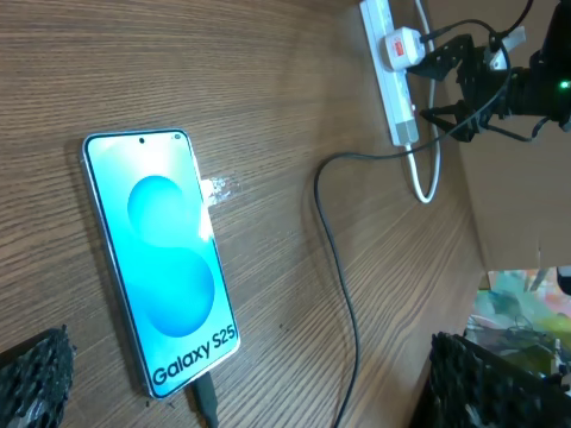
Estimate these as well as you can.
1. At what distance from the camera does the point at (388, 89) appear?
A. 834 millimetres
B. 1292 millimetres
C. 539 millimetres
C. 539 millimetres
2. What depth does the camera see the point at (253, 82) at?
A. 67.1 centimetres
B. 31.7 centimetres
B. 31.7 centimetres
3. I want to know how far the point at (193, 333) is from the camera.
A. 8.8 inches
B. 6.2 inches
A. 8.8 inches
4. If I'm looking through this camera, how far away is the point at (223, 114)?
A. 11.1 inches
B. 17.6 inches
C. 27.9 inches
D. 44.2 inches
A. 11.1 inches
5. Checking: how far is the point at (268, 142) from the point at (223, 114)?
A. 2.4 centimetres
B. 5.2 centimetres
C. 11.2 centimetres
B. 5.2 centimetres
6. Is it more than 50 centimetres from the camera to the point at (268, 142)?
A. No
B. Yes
A. No
